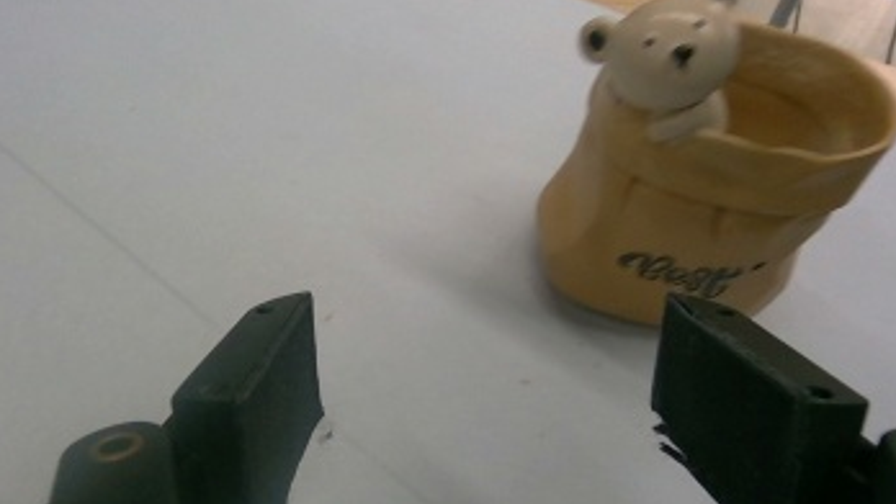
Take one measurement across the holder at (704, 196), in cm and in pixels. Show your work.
Real size ≈ 10.0 cm
Opposite edges: (619, 317), (768, 26)
Apparent size = √((768 − 619)² + (317 − 26)²) = 327 px
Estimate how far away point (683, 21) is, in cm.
12.0
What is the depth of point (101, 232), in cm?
21.2
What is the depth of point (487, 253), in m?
0.213
